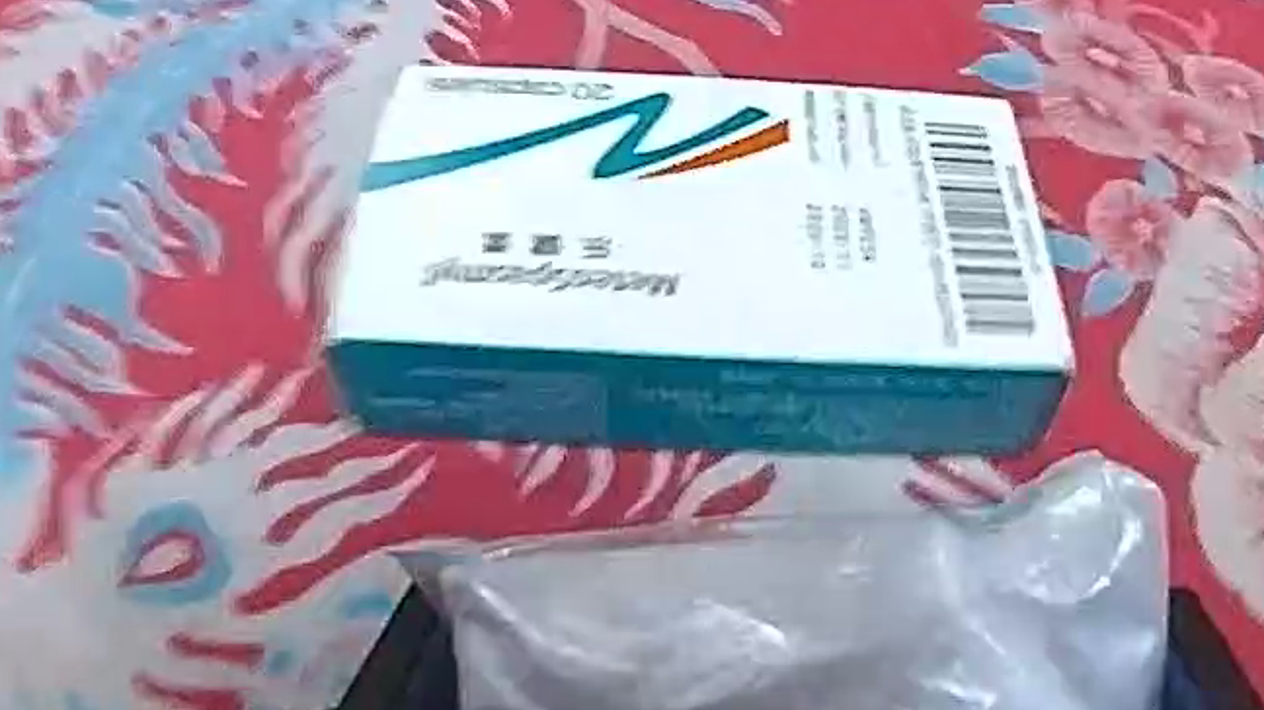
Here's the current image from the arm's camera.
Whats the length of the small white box ~8.8 centimeters
